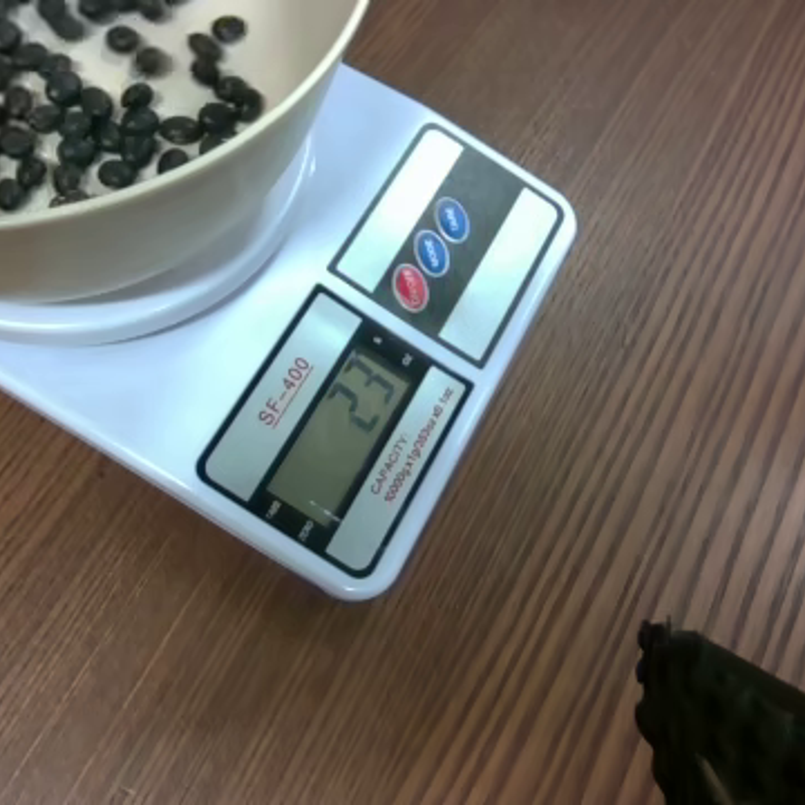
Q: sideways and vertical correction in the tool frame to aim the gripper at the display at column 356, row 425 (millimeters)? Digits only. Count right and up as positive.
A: [12, -25]
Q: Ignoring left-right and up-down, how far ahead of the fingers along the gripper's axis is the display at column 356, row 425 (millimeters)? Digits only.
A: 113
